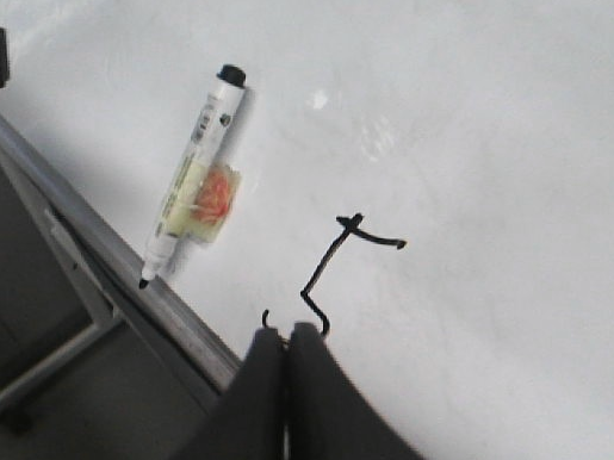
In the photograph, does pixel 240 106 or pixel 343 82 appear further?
pixel 240 106

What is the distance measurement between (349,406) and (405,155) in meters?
0.186

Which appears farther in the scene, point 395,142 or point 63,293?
point 63,293

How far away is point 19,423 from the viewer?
4.175 feet

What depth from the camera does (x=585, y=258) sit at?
216 mm

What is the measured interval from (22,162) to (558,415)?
39.2 centimetres

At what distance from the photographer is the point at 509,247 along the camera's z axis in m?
0.231

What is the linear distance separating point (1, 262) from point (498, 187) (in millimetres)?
1038

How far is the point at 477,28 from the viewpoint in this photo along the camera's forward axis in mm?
237

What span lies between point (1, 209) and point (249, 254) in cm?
82.6

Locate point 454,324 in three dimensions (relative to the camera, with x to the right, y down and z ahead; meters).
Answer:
(0.061, 0.039, 0.245)

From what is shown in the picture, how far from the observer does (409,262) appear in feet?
0.840

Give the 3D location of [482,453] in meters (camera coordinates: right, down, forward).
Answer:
(0.069, 0.089, 0.239)

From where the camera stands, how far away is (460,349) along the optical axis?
24.3 centimetres

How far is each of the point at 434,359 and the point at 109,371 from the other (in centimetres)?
122.2

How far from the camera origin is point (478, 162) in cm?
23.8

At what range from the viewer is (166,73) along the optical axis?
345mm

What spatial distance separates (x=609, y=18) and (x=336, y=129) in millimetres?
118

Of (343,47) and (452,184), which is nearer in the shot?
(452,184)

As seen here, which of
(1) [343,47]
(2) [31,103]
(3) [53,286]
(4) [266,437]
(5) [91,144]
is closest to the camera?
(4) [266,437]

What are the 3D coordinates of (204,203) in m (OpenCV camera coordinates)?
(-0.055, -0.014, 0.308)

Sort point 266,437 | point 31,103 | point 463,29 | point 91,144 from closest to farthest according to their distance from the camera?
point 266,437, point 463,29, point 91,144, point 31,103

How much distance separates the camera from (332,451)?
0.238 feet
